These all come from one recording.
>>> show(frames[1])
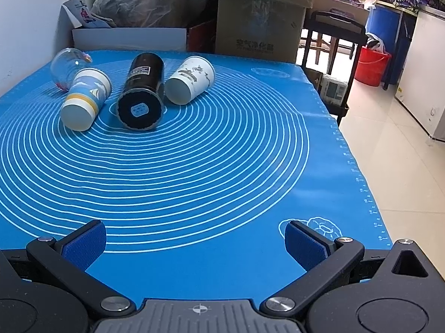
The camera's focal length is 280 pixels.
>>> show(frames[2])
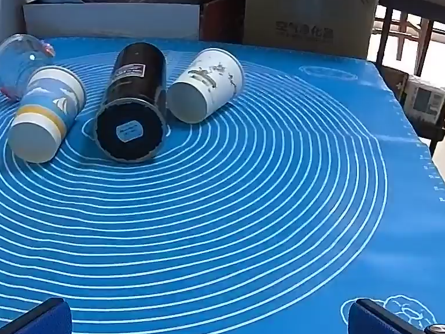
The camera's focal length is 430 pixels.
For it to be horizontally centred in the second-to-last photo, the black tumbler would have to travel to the right.
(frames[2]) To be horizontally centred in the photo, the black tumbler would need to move right.
